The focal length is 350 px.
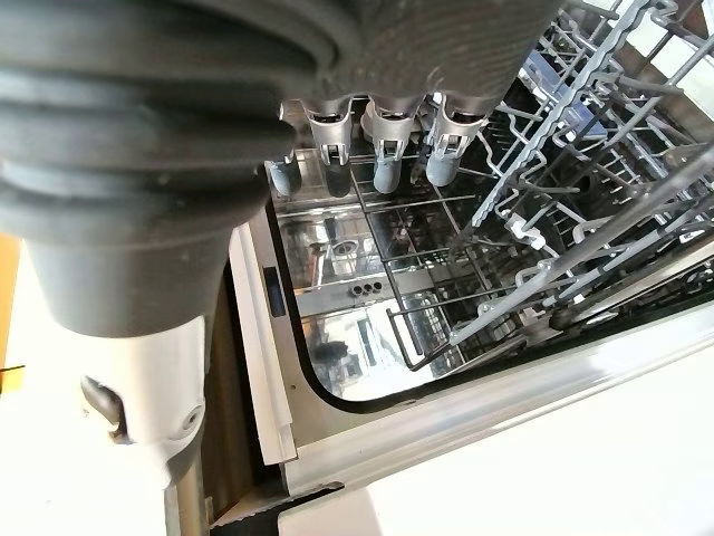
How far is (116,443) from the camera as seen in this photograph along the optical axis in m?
0.062

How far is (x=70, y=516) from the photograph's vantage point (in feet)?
0.284

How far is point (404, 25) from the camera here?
0.062 meters

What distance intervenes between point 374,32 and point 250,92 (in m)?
0.025

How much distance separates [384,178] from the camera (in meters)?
0.201

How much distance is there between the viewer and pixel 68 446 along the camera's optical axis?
0.306ft

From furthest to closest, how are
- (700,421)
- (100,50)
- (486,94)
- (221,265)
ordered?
(700,421)
(486,94)
(221,265)
(100,50)

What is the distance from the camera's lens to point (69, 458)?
92 mm

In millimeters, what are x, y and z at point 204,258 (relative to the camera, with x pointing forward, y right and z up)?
(54, -21, 4)

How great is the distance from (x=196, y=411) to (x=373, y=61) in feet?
0.251

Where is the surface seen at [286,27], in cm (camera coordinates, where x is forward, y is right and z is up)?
(5.2, -0.8, 3.8)

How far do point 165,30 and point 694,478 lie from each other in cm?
17.1

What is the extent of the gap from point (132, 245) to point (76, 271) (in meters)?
0.010

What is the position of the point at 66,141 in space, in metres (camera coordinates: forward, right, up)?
(0.045, -0.035, 0.018)

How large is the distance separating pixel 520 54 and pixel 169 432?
0.107m

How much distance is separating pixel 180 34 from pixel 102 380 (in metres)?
0.051

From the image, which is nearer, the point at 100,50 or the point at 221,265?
the point at 100,50

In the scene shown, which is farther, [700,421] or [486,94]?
[700,421]

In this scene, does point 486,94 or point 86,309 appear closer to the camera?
point 86,309

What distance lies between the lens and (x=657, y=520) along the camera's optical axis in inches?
3.87

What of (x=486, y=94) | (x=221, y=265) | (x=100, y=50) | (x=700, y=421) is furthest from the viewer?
(x=700, y=421)

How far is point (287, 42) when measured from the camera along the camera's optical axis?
54 millimetres

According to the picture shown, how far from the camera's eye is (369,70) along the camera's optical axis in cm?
6.9
